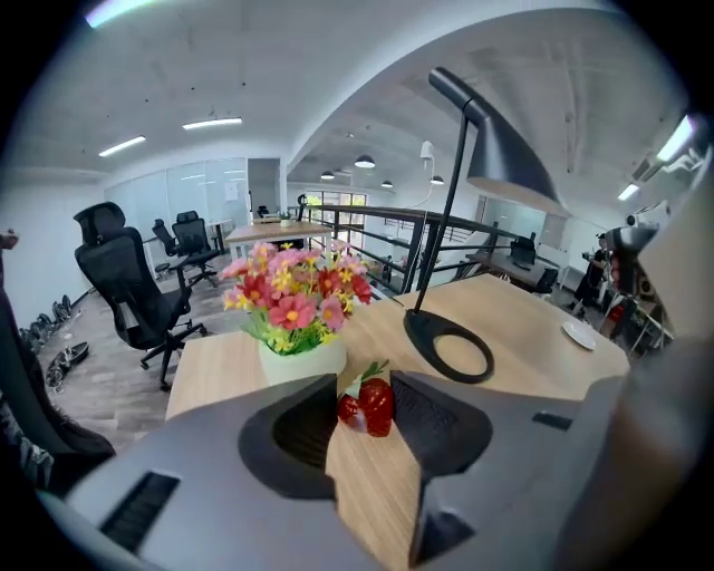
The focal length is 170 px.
What's nearer the camera in this picture, the surface at [299, 225] or the surface at [482, 358]? Answer: surface at [482, 358]
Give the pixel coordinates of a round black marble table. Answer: Not in the image
Where in the image can you see a wooden table? Answer: [513, 313]
